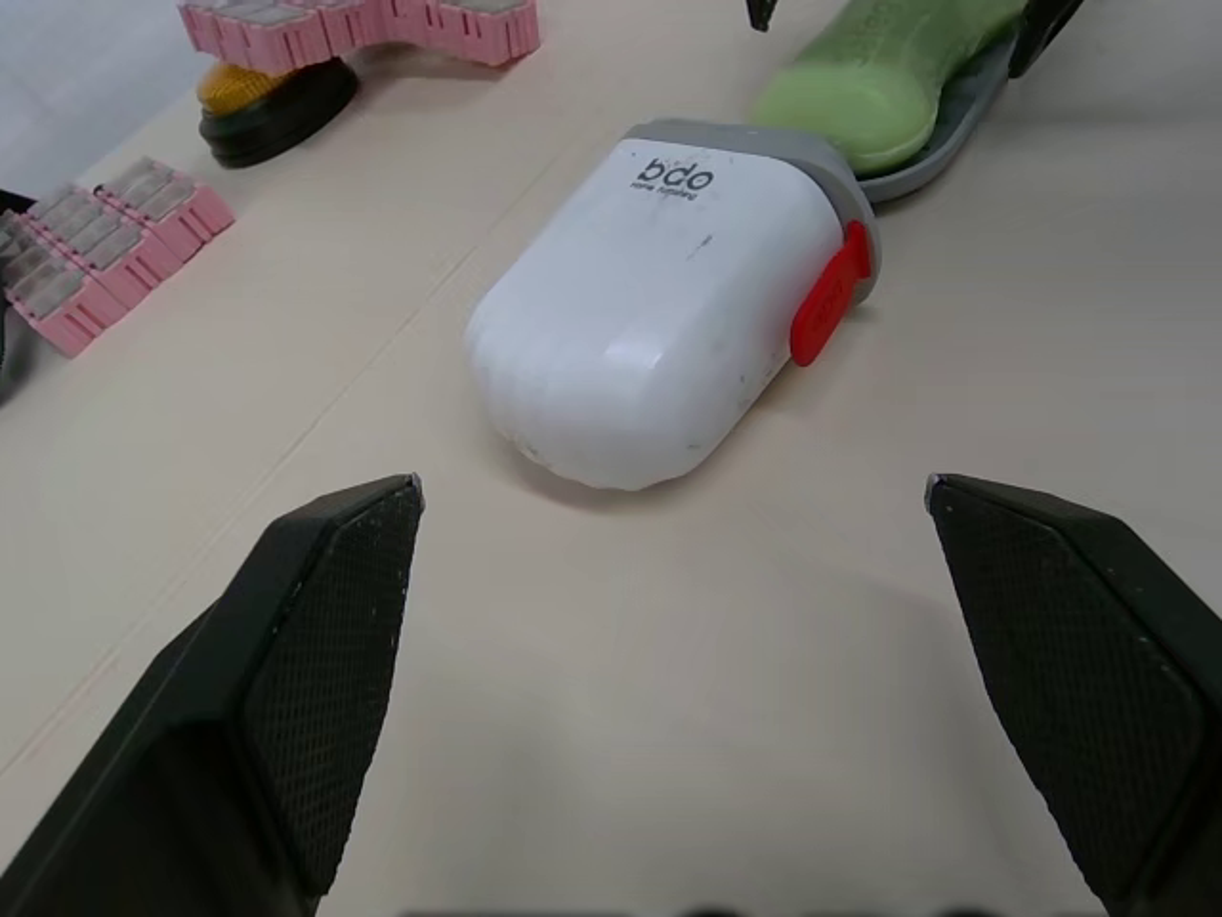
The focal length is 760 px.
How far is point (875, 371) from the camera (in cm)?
16.4
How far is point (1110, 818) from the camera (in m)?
0.066
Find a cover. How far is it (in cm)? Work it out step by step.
Position in the image: (659, 297)
Edges: (529, 457), (818, 139)
Size in pixels = sqrt((818 - 529)^2 + (457 - 139)^2) = 430 px
True size: about 9.0 cm
Distance from the camera = focal length * true size / size in pixels = 760 * 9.0 / 430 = 15.9 cm
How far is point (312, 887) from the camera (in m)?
0.067
